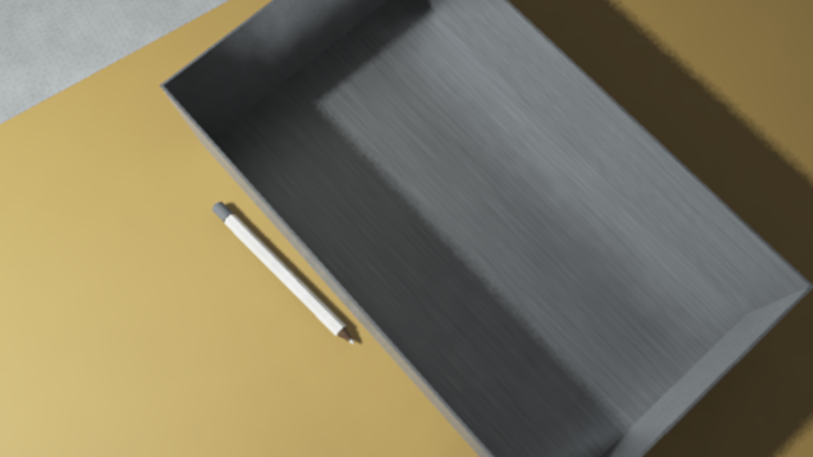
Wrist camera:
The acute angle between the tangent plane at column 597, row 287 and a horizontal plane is 0 deg.
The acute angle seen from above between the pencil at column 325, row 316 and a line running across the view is 45 deg.
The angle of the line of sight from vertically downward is 18 deg.
